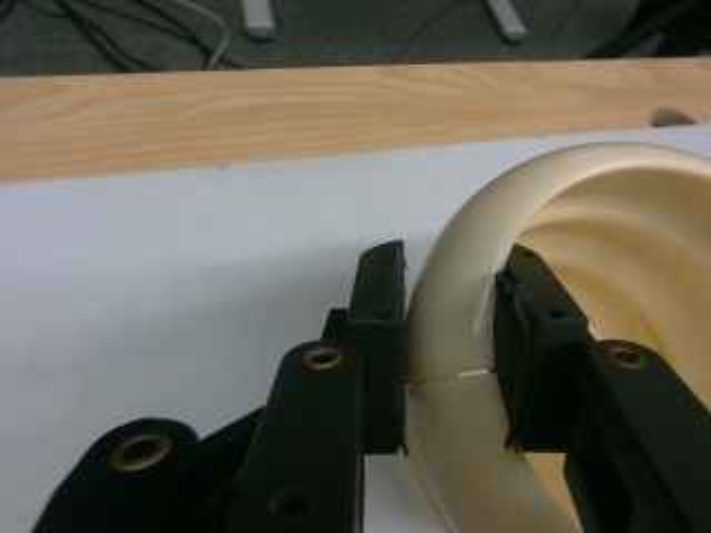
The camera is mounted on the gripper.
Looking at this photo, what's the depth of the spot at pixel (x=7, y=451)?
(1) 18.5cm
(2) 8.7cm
1
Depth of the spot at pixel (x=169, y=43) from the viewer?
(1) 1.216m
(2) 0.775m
1
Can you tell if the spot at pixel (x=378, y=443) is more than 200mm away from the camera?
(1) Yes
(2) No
2
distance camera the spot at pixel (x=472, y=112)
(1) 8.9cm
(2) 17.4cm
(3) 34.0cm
3
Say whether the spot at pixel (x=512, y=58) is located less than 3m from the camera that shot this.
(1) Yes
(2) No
1
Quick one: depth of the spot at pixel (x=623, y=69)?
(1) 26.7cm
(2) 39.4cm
2
